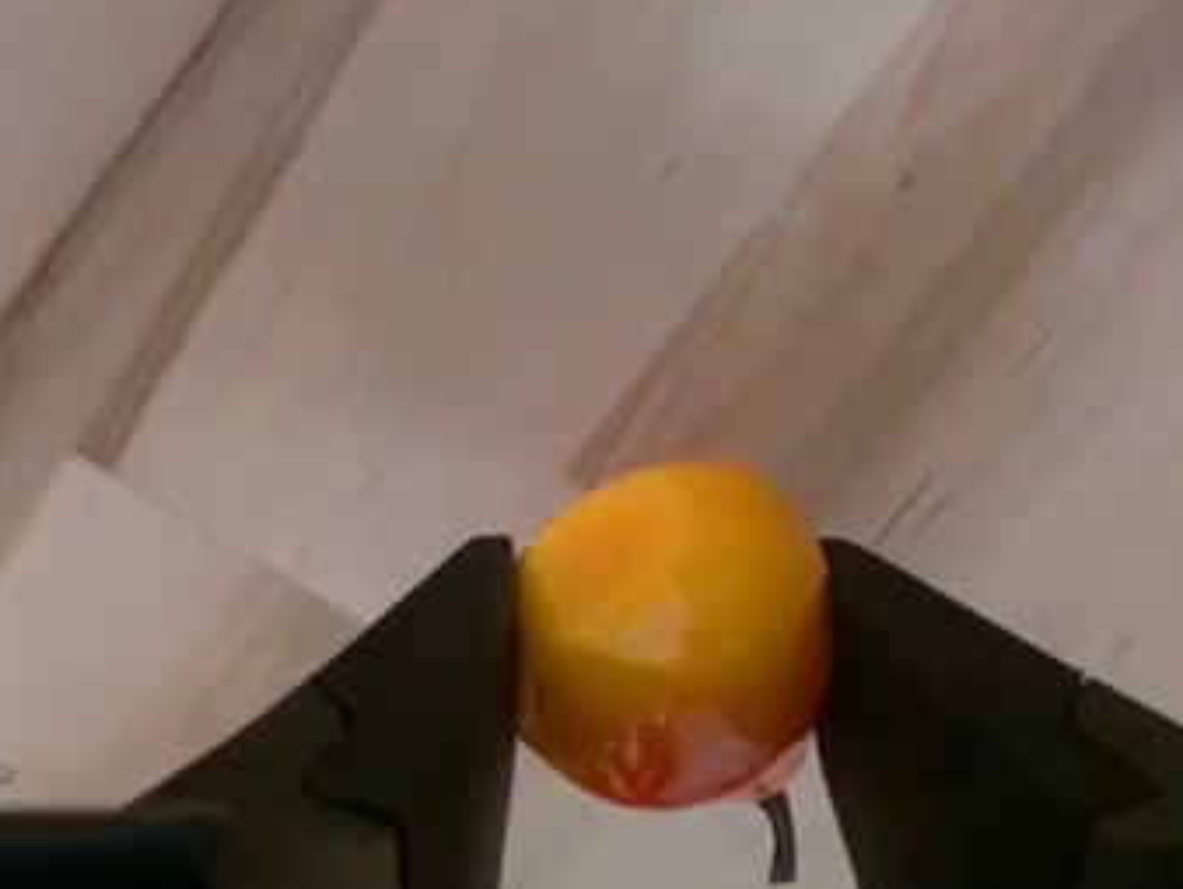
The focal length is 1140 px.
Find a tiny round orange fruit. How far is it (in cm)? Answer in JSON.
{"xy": [673, 568], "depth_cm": 9.4}
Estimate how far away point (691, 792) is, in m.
0.095
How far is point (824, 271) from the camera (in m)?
0.118
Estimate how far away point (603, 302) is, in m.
0.119
